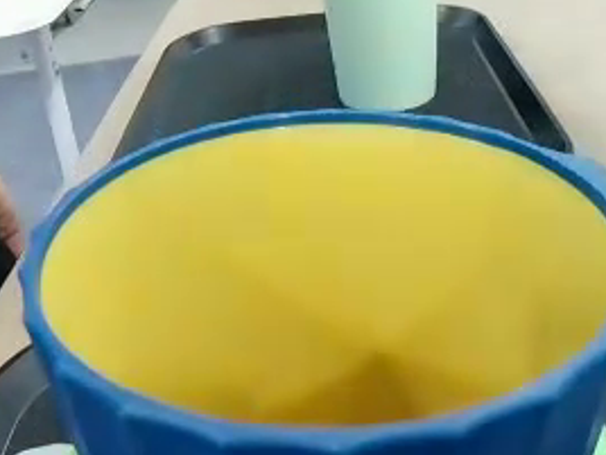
Relative to the camera, the surface at (222, 254) sits at a depth of 124 mm.
The range from the camera to the surface at (435, 216) is 123 mm.
Measured point to point, the surface at (202, 238) and the surface at (222, 254) are 5 mm apart.
The scene depth at the surface at (87, 91) is 3199 mm.
Checking the surface at (279, 155) against the surface at (23, 123), the one with less depth is the surface at (279, 155).
The z-distance from the camera to the surface at (89, 69) is 3461 mm.
The scene depth at the surface at (202, 238) is 121 mm.
In the real scene, the surface at (89, 69) and the surface at (279, 155) are separated by 3533 mm, point to point.
